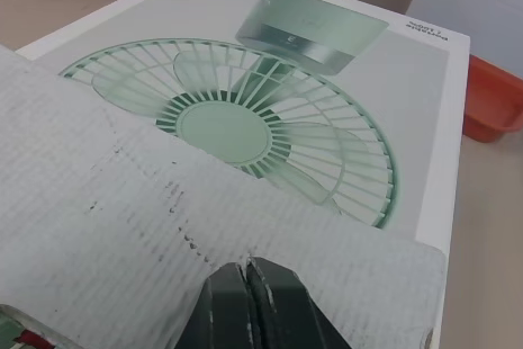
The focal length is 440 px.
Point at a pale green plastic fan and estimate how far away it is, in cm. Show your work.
Pixel: (241, 103)
Edges: (115, 46), (394, 176)
Size in pixels = sqrt((394 - 115)**2 + (176 - 46)**2) = 308 px
True size ~ 11.3 cm
Depth = focal length * true size / size in pixels = 440 * 11.3 / 308 = 16.1 cm
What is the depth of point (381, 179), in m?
0.141
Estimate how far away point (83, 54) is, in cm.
16.3
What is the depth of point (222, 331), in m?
0.069
